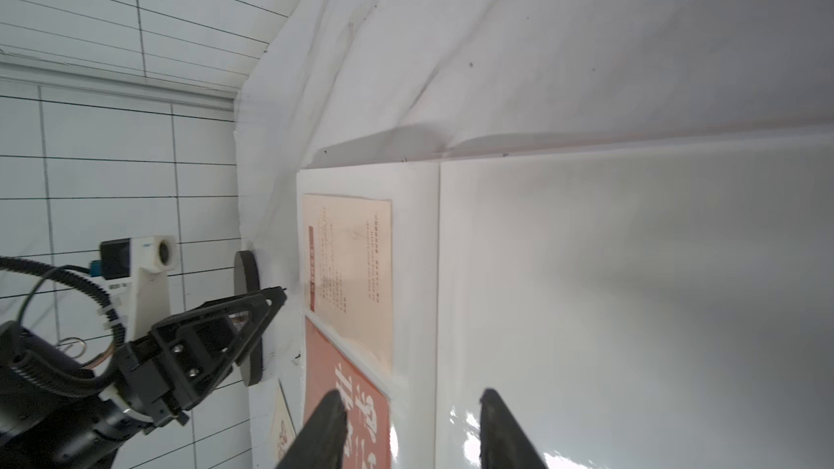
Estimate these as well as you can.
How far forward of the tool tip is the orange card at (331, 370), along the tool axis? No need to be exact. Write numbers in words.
Twelve centimetres
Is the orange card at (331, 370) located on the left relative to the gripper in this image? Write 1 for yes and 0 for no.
1
